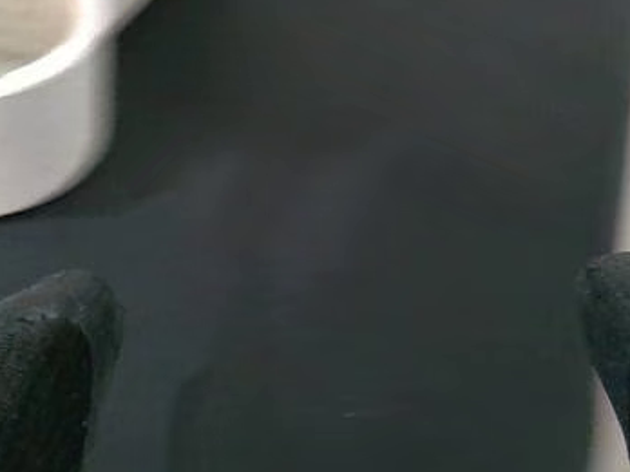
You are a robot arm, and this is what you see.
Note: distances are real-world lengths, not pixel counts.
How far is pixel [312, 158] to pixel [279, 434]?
Approx. 3.3 inches
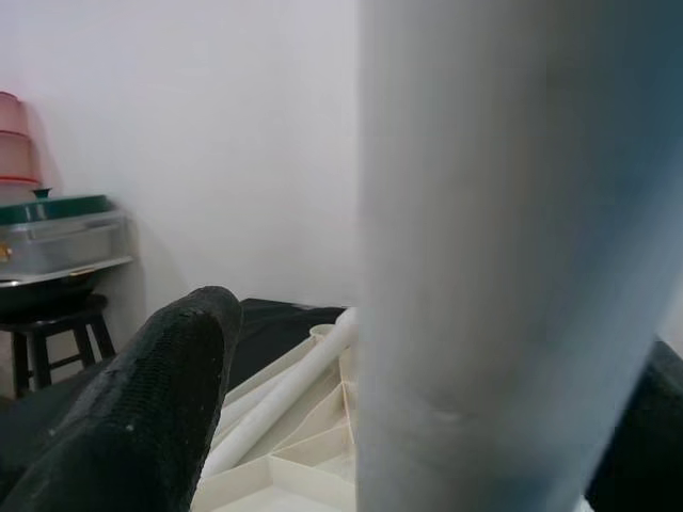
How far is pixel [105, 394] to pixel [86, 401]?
Approx. 0.1 inches
